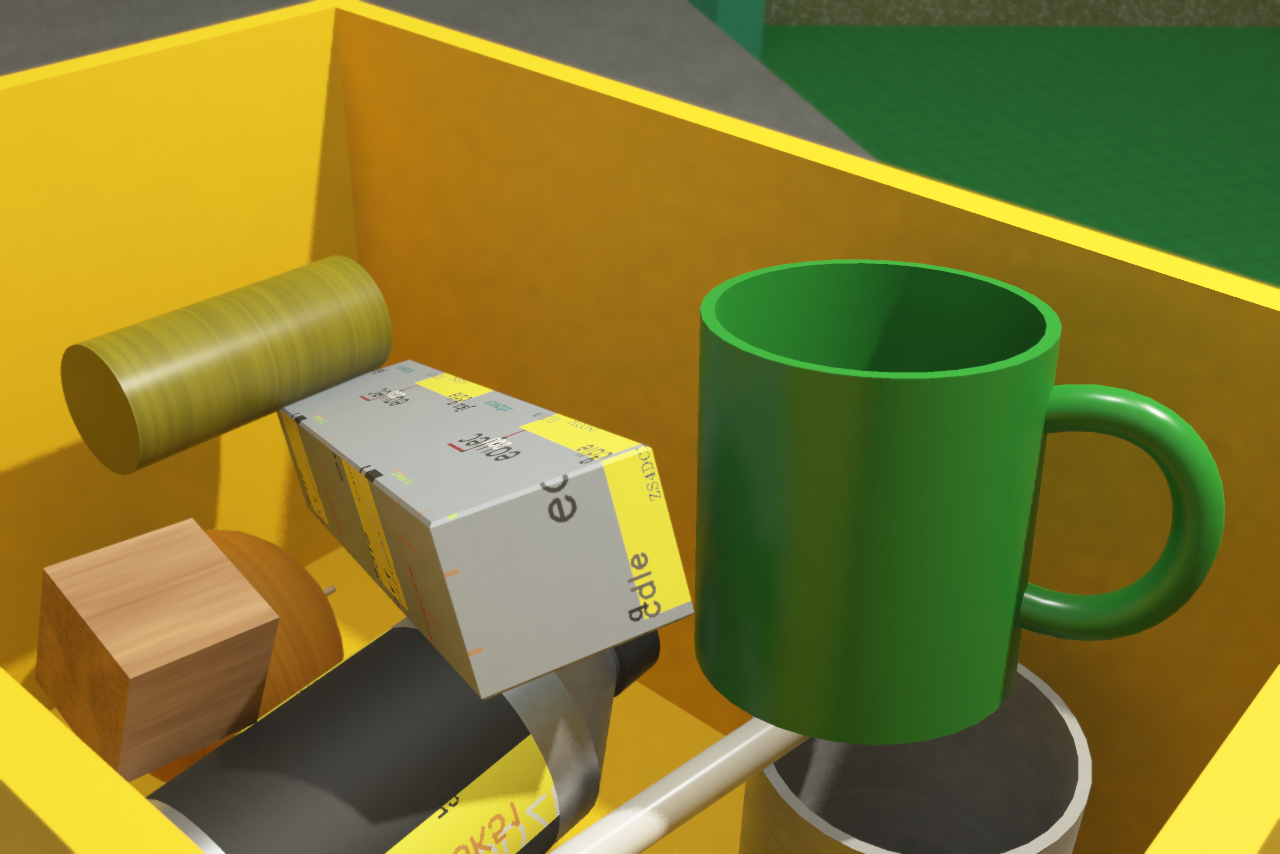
(1) What's the distance to the mug at (901, 496) from the camera position? Roughly is fine.
Solution: 27 cm
(2) What's the distance to the cube at (153, 647) from the camera position? Roughly is fine.
Solution: 27 cm
(3) What's the distance to the spot at (283, 698) from the camera position? Roughly is fine.
Solution: 43 cm
(4) What's the distance to the bottle at (409, 759) from the camera position? Roughly is fine.
Solution: 29 cm
(5) What's the distance to the cylinder at (223, 362) from the camera position? Roughly is fine.
Solution: 39 cm
(6) What's the distance to the spot at (1071, 155) from the camera position? Roughly is fine.
Solution: 272 cm
